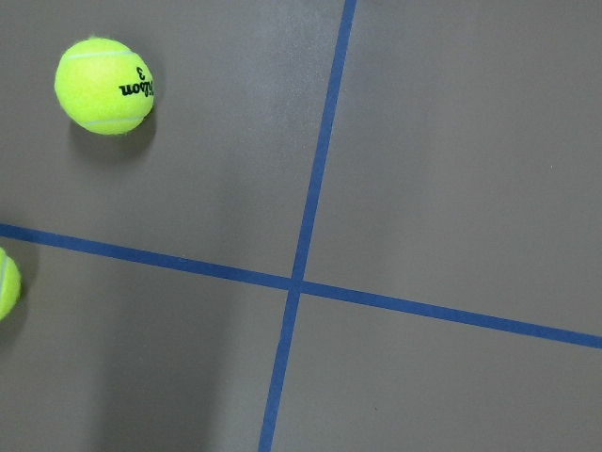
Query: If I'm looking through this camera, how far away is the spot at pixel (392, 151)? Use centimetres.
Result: Seen from the camera, the spot at pixel (392, 151) lies at a depth of 37 cm.
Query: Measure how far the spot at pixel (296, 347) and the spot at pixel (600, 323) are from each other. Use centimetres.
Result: The vector from the spot at pixel (296, 347) to the spot at pixel (600, 323) has a length of 26 cm.
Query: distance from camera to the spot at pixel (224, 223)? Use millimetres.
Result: The range from the camera to the spot at pixel (224, 223) is 357 mm.
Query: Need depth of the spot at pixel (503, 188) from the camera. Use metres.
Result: Seen from the camera, the spot at pixel (503, 188) lies at a depth of 0.38 m.
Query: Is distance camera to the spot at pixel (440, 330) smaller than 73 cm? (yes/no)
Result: yes
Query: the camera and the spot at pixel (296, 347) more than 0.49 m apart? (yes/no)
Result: no
